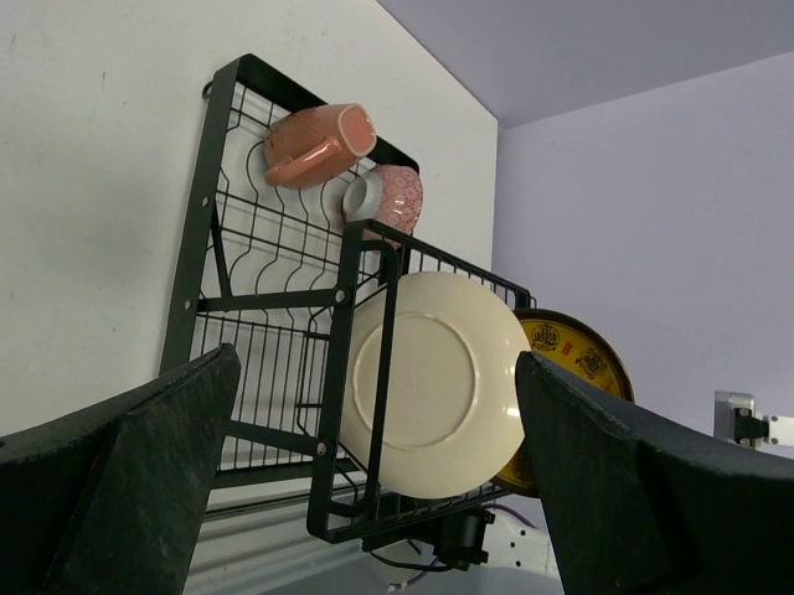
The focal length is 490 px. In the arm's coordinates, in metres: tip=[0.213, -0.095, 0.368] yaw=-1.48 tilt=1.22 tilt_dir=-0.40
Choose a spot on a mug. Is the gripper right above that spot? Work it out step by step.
Mug: at (315, 143)
Going straight down, the gripper lands at: (18, 347)
Error right in the image ≈ 0.202 m
Error up in the image ≈ 0.205 m
Image right, in the arm's axes = (cos(yaw), sin(yaw)) = (cos(-1.48), sin(-1.48)) = (0.091, -0.996)
Image up, in the arm's axes = (-sin(yaw), cos(yaw)) = (0.996, 0.091)
Move = error right × image right + error up × image up = 0.202 × (0.091, -0.996) + 0.205 × (0.996, 0.091) = (0.223, -0.183) m
Target = tip + move = (0.213, -0.095) + (0.223, -0.183) = (0.436, -0.278) m
Length of the move = √(0.223² + (-0.183)²) = 0.288 m
Lined up (within 0.02 m)? 0.288 ≥ 0.02, so no
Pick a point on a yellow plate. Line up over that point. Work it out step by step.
Yellow plate: at (558, 335)
Going straight down, the gripper lands at: (18, 347)
Error right in the image ≈ 0.273 m
Error up in the image ≈ 0.015 m
Image right, in the arm's axes = (cos(yaw), sin(yaw)) = (cos(-1.48), sin(-1.48)) = (0.091, -0.996)
Image up, in the arm's axes = (-sin(yaw), cos(yaw)) = (0.996, 0.091)
Move = error right × image right + error up × image up = 0.273 × (0.091, -0.996) + 0.015 × (0.996, 0.091) = (0.040, -0.271) m
Target = tip + move = (0.213, -0.095) + (0.040, -0.271) = (0.253, -0.366) m
Length of the move = √(0.040² + (-0.271)²) = 0.274 m
Lined up already (within 0.02 m)? 0.274 ≥ 0.02, so no
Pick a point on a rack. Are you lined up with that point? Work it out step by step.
Rack: at (274, 278)
Going straight down, the gripper lands at: (18, 347)
Error right in the image ≈ 0.229 m
Error up in the image ≈ 0.081 m
Image right, in the arm's axes = (cos(yaw), sin(yaw)) = (cos(-1.48), sin(-1.48)) = (0.091, -0.996)
Image up, in the arm's axes = (-sin(yaw), cos(yaw)) = (0.996, 0.091)
Move = error right × image right + error up × image up = 0.229 × (0.091, -0.996) + 0.081 × (0.996, 0.091) = (0.102, -0.221) m
Target = tip + move = (0.213, -0.095) + (0.102, -0.221) = (0.315, -0.316) m
Length of the move = √(0.102² + (-0.221)²) = 0.243 m
Lined up (within 0.02 m)? 0.243 ≥ 0.02, so no
